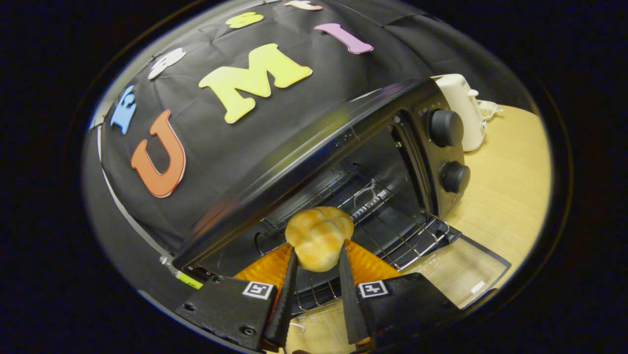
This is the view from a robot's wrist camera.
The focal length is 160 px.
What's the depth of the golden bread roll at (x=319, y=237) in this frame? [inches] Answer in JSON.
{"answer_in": 4.9}
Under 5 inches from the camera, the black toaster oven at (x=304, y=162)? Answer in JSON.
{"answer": true}
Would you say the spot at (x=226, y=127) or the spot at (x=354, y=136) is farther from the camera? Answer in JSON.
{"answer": "spot at (x=226, y=127)"}
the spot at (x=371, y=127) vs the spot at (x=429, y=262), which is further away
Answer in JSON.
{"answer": "spot at (x=429, y=262)"}
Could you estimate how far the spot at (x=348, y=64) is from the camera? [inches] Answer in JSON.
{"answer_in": 16.6}
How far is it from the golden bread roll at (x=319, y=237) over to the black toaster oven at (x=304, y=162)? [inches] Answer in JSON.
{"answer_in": 3.0}
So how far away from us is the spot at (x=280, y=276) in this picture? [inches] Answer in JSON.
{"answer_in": 3.3}
